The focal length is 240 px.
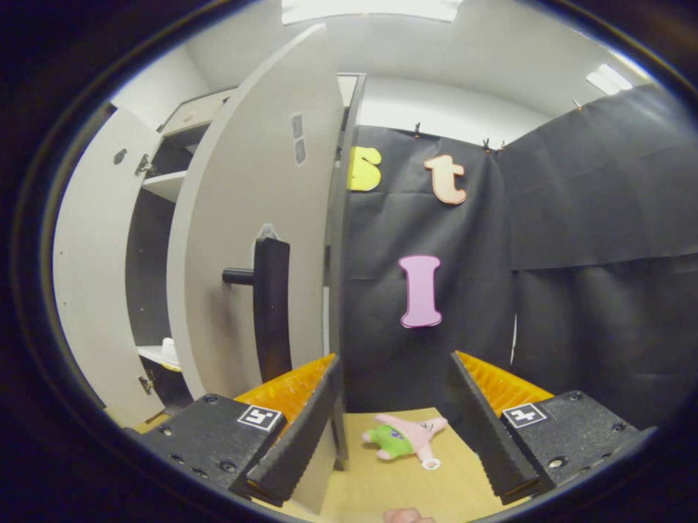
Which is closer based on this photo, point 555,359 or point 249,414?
point 249,414

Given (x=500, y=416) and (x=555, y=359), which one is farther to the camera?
(x=555, y=359)

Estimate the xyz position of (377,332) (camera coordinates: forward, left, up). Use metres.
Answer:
(0.798, -0.098, -0.289)

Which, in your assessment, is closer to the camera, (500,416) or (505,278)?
(500,416)

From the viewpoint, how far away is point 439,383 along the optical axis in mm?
792

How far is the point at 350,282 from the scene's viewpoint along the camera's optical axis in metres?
0.821

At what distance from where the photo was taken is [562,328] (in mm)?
544

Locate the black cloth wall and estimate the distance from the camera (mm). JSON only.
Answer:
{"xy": [575, 239], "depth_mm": 511}

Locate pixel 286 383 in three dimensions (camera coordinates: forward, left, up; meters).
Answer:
(0.105, 0.036, -0.073)

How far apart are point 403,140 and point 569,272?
96.1 centimetres

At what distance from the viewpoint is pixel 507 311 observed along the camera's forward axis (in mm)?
813

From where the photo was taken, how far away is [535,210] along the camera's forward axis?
70.3cm

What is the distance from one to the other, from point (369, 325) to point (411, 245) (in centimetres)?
36.5

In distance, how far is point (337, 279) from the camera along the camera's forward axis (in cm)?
34.3

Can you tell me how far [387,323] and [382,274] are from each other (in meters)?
0.204

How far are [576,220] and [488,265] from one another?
0.438 meters

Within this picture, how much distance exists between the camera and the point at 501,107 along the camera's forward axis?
1.015 meters

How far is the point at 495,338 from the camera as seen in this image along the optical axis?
80.8 centimetres
